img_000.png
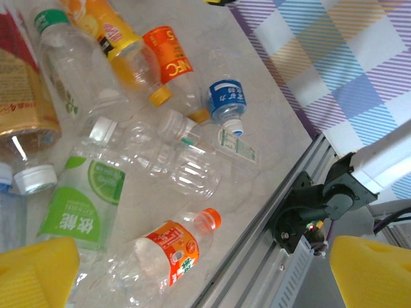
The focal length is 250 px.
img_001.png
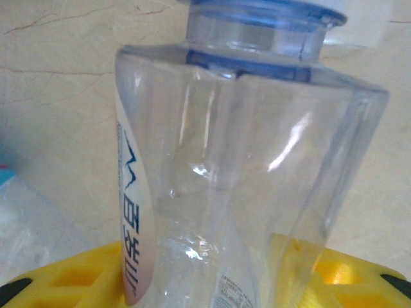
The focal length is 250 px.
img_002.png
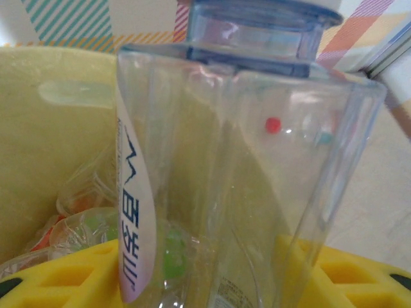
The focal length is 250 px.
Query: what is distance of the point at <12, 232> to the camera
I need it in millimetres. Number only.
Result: 274
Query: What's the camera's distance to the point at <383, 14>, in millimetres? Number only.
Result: 509
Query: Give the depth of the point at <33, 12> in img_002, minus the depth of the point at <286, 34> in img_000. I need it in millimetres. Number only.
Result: -393
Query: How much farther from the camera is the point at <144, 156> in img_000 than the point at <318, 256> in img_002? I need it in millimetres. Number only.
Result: 221
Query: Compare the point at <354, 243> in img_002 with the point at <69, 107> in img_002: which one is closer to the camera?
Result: point at <69, 107> in img_002
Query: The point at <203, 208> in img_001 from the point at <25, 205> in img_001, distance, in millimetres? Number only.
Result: 99
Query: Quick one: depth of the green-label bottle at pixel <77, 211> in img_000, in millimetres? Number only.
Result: 213
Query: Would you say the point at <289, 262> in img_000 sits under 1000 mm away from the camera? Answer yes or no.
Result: yes
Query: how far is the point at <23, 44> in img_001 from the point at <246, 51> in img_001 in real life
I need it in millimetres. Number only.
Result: 99
